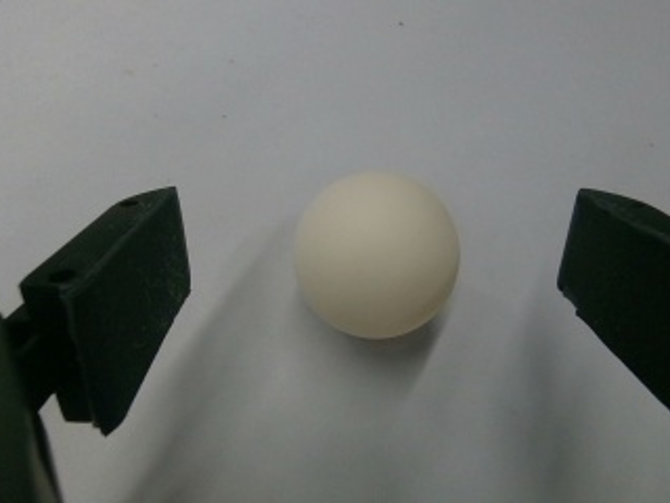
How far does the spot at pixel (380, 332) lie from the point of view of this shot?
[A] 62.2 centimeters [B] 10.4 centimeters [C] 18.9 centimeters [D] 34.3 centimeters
B
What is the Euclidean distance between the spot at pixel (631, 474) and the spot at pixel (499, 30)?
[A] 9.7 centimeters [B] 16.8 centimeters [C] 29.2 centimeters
B
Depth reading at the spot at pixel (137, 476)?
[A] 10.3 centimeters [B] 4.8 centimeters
A
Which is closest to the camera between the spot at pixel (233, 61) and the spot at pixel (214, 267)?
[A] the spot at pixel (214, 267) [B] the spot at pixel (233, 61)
A
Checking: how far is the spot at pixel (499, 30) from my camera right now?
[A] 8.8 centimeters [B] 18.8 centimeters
B
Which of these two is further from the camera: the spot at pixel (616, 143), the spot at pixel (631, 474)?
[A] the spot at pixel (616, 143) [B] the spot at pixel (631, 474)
A
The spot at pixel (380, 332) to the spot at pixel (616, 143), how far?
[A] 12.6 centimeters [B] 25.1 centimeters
A
